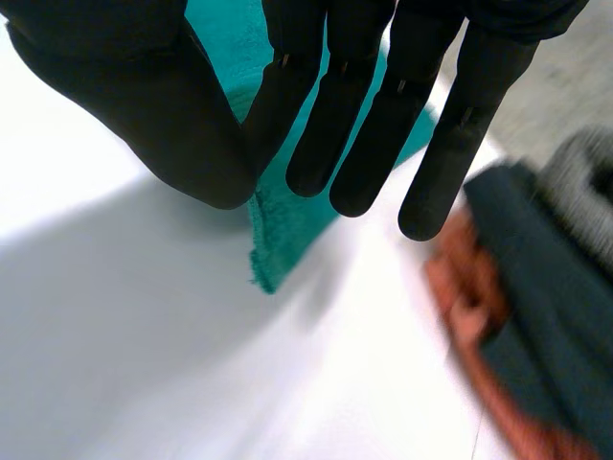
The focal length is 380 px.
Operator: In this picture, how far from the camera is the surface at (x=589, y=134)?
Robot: ~18.5 cm
